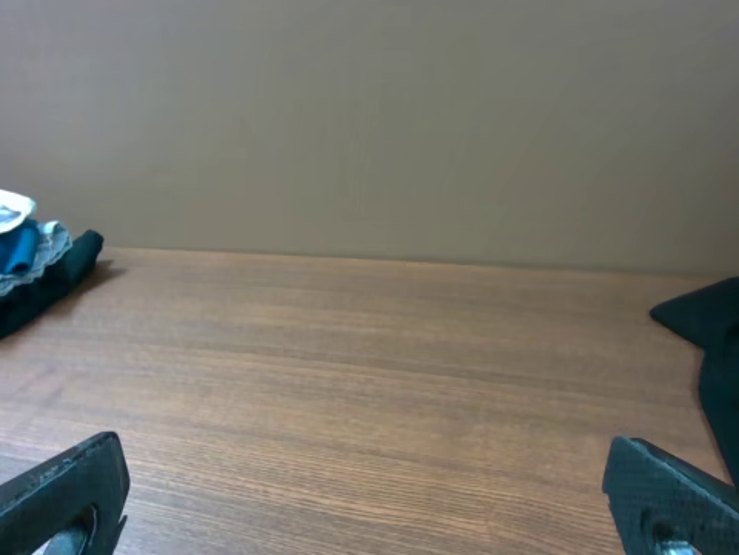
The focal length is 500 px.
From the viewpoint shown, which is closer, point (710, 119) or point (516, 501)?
point (516, 501)

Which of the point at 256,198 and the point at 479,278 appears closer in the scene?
the point at 479,278

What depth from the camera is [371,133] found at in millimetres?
575

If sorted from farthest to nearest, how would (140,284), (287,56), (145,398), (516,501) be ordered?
(140,284) → (287,56) → (145,398) → (516,501)

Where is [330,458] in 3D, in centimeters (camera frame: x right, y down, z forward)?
(-2.7, 12.4, 34.5)

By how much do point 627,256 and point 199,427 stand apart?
0.492 metres

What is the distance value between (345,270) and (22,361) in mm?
345

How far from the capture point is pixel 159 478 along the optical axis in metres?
0.335

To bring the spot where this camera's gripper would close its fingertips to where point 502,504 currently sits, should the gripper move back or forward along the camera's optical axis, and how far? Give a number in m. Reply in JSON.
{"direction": "forward", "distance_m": 0.208}

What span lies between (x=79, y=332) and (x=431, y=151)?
16.77 inches

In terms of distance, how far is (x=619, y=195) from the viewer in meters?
0.544

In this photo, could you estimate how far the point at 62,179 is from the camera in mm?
710

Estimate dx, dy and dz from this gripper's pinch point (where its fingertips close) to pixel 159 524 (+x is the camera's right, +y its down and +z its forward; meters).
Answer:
(-0.128, 0.115, 0.208)

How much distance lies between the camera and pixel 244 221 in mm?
672

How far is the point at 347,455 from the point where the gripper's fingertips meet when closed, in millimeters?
267

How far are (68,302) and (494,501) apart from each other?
1.704 ft

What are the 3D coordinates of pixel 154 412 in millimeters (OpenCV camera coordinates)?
(-171, 107, 399)

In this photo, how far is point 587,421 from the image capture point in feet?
1.195

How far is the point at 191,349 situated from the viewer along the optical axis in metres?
0.478

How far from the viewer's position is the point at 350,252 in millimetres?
657

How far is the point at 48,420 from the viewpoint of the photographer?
396 mm

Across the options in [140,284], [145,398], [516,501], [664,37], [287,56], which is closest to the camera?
[516,501]

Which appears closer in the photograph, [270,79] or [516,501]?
[516,501]

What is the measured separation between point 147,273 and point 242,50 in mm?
302

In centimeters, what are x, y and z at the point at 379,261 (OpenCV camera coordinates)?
(1.3, -2.1, 64.5)

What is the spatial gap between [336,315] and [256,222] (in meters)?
0.218

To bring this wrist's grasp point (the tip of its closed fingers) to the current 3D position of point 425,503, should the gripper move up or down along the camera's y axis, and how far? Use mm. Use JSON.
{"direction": "down", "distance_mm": 105}
